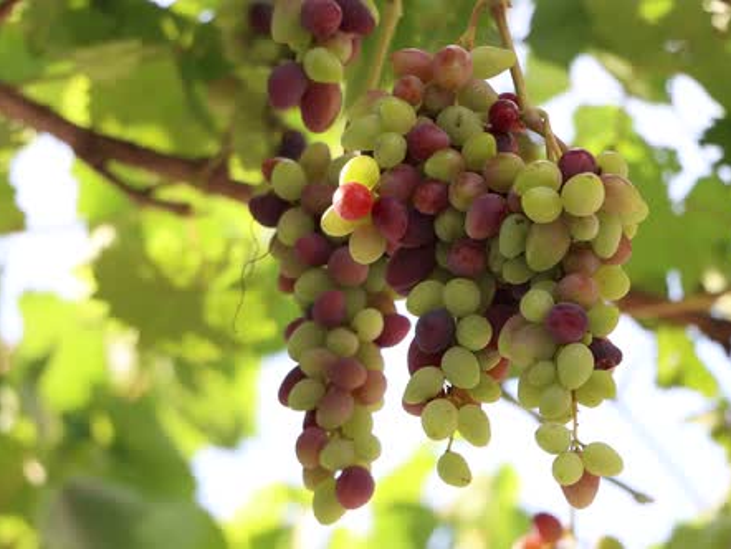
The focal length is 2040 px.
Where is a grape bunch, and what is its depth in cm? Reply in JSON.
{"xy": [452, 273], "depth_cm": 103.8}
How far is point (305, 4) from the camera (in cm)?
113.6
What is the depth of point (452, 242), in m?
1.03
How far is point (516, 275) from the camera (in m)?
1.00
